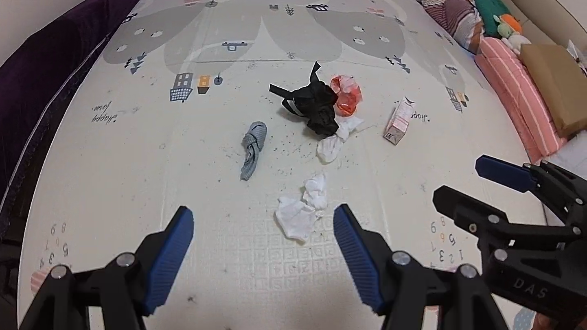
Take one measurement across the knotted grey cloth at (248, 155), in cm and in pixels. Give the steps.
Actual size ≈ 11.5 cm
Endpoints: (241, 178), (259, 122)
Apparent size = √((259 - 241)² + (178 - 122)²) = 59 px
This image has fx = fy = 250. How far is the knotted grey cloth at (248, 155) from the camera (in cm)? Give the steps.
Distance from the camera = focal length × actual size / apparent size = 250 × 11.5 / 59 = 48.7 cm
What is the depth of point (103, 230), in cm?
37.6
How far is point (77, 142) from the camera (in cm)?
48.2
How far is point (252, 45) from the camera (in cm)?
67.2
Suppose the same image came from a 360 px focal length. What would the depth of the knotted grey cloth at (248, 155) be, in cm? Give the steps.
Distance from the camera = focal length × actual size / apparent size = 360 × 11.5 / 59 = 70.2 cm
